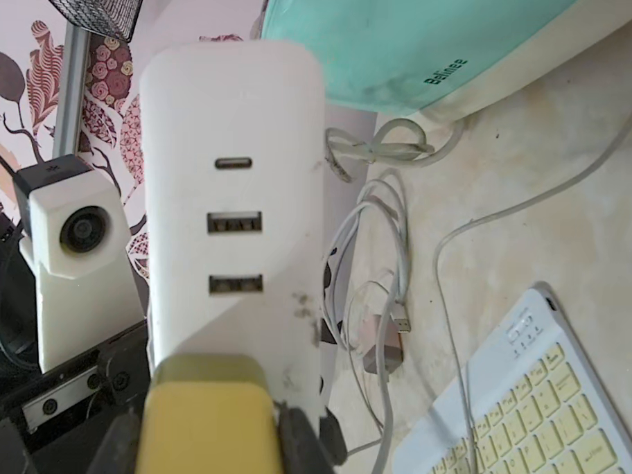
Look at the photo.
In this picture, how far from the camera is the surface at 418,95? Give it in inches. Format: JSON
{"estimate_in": 16.0}
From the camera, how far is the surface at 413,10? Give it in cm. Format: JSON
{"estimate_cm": 29.4}
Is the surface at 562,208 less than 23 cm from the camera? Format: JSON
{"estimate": false}
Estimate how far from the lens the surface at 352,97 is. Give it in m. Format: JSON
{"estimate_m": 0.425}
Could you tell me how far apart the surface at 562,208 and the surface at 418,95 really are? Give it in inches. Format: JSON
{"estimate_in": 5.2}
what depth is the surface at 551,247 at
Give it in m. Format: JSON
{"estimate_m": 0.342}
